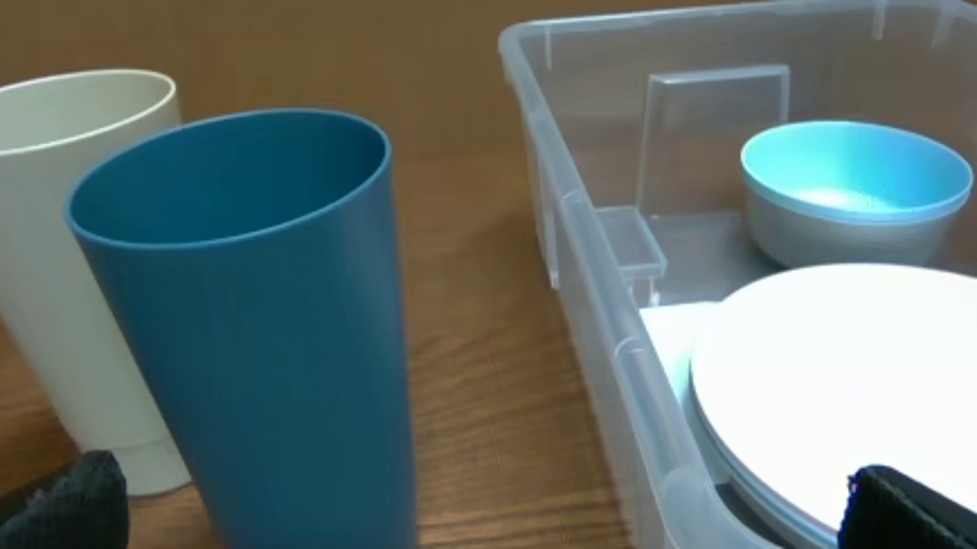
Horizontal move in the image needed to bring the container at pixel (651, 86) to the blue bowl at pixel (861, 185): right.
The correct sideways move for the gripper to avoid the dark cup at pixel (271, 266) is to the right.
In distance from the camera, the container at pixel (651, 86) compared with the dark cup is farther.
The answer for where the blue bowl at pixel (861, 185) is vertically in the image relative to the container at pixel (651, 86) is down.
the on-screen vertical direction for getting the dark cup to the container at pixel (651, 86) is up
toward the blue bowl at pixel (861, 185), the camera-relative depth direction for the dark cup: farther
